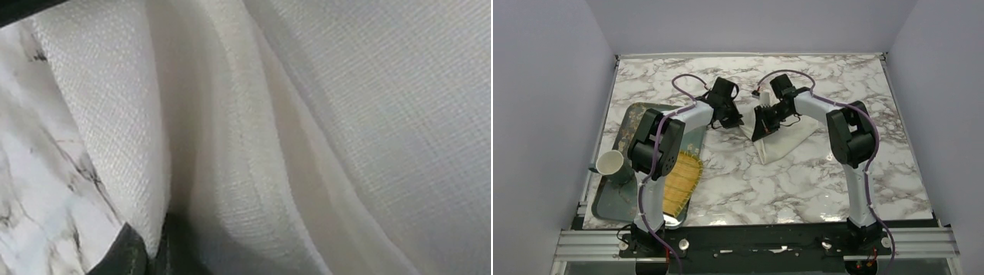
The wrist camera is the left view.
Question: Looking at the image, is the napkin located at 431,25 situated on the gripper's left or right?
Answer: right

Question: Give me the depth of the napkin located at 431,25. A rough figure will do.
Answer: 9 centimeters

